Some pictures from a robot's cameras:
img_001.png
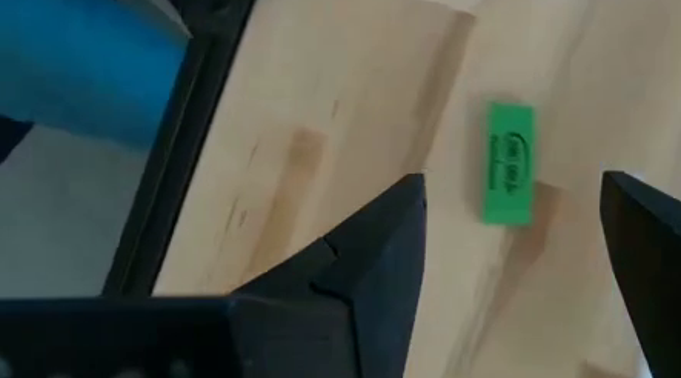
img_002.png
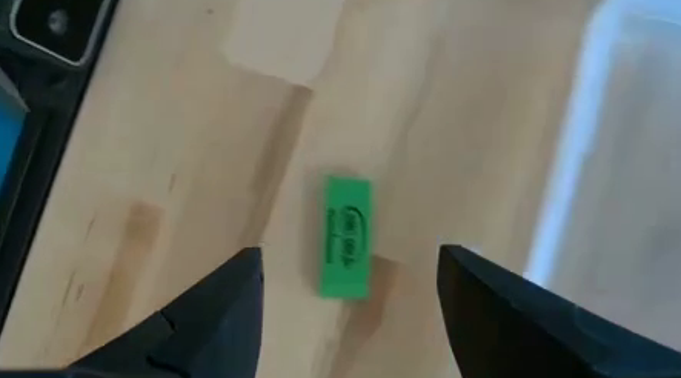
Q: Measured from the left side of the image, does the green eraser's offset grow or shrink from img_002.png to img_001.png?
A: grow
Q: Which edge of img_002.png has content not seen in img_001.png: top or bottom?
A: top
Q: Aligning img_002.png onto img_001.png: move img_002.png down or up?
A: up
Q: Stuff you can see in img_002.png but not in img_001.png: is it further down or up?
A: up
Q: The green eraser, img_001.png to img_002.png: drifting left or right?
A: left
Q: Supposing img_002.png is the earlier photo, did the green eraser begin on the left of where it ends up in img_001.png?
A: yes
